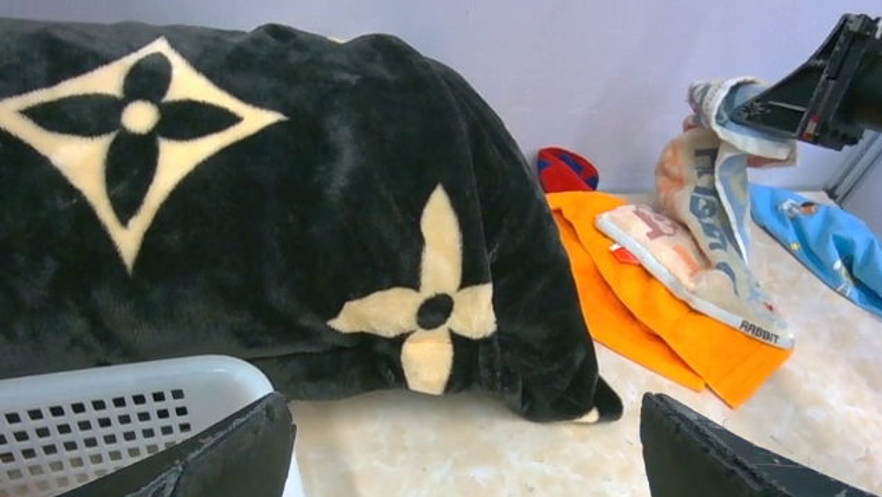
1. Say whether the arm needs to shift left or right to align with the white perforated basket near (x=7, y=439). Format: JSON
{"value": "left"}
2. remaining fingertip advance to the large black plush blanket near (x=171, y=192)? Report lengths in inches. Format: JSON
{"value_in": 7}
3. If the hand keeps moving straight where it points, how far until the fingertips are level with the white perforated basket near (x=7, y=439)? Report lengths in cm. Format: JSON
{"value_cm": 8}
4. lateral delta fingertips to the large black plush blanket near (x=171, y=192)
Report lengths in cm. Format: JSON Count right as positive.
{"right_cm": -16}
